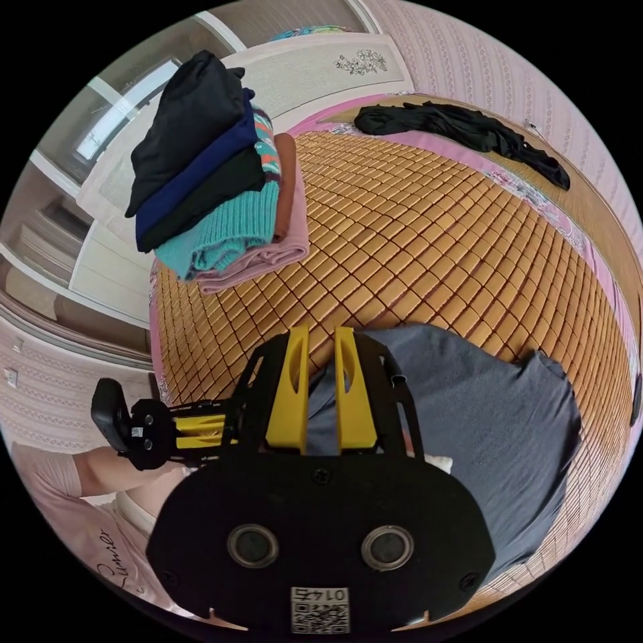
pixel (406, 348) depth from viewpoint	20.3 centimeters.
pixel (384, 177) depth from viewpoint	30.3 centimeters.
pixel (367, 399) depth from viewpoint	7.2 centimeters.
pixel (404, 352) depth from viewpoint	20.3 centimeters.
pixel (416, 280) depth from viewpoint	23.0 centimeters.
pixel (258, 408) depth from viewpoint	6.8 centimeters.
